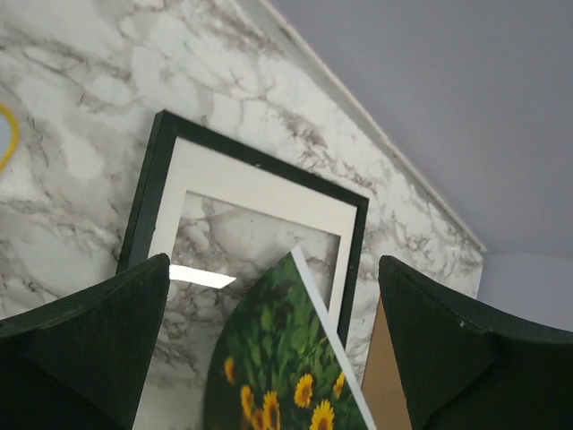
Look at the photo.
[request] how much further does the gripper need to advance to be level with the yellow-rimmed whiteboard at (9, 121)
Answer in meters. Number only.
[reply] 0.138
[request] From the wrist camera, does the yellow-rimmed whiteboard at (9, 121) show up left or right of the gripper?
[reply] left
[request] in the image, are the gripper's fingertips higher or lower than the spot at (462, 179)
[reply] lower
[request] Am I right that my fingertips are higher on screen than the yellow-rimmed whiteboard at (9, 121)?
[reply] no
